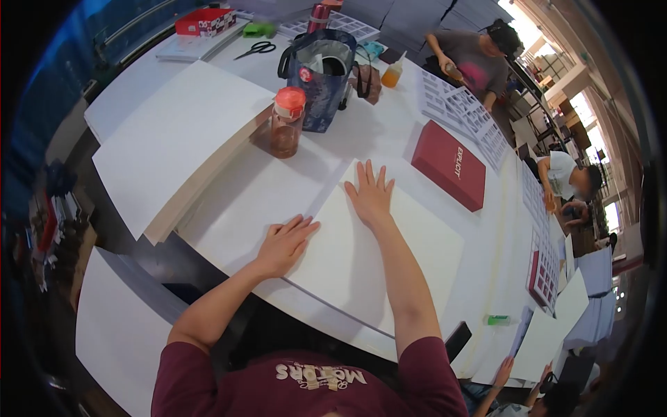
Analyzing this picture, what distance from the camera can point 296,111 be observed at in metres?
0.380

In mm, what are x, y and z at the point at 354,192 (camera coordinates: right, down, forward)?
(56, -51, 498)

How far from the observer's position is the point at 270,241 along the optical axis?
438 mm

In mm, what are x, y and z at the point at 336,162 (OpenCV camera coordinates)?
(17, -145, 583)

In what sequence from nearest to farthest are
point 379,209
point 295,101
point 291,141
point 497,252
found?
point 295,101 < point 379,209 < point 291,141 < point 497,252

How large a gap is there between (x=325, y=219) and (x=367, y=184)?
13.6 centimetres

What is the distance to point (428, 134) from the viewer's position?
0.646 m

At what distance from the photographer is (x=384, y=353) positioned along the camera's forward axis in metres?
0.434

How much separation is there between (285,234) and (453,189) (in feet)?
1.775

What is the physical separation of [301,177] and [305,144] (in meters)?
0.112

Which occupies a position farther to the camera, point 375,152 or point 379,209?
point 375,152

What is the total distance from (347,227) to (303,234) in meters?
0.103

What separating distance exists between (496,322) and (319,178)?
0.813 meters

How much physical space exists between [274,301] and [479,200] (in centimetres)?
70.8

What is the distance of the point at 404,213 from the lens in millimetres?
541

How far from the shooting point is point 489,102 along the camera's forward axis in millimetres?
909

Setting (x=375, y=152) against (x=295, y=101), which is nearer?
(x=295, y=101)

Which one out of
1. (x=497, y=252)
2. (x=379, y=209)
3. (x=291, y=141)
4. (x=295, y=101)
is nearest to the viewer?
(x=295, y=101)

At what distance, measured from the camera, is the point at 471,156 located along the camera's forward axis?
0.672 meters

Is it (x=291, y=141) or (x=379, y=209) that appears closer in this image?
(x=379, y=209)

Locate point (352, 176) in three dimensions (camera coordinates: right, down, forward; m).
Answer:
(0.054, -0.097, 0.532)

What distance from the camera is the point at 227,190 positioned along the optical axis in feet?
1.503

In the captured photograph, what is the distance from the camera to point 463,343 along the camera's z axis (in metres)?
0.489
